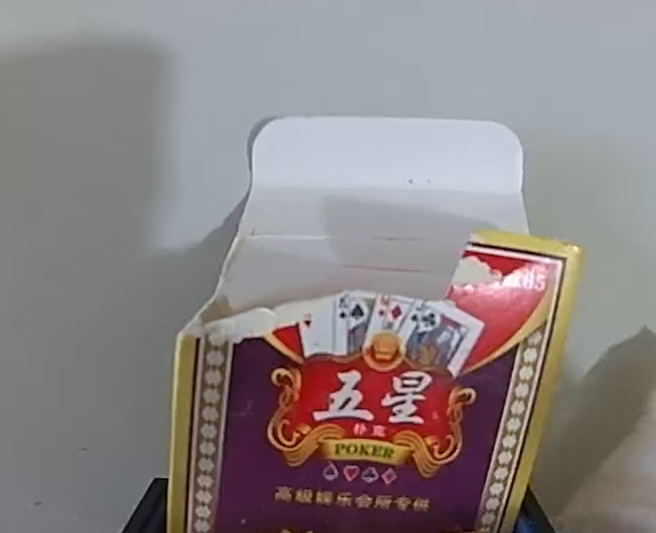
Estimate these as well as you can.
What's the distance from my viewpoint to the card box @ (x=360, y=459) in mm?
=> 89
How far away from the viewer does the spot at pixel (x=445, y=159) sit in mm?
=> 129
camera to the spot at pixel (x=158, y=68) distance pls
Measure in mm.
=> 131
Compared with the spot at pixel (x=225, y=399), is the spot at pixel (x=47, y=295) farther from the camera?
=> yes
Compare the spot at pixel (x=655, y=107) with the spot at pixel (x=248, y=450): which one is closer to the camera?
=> spot at pixel (x=248, y=450)
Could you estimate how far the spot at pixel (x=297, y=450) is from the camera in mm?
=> 88
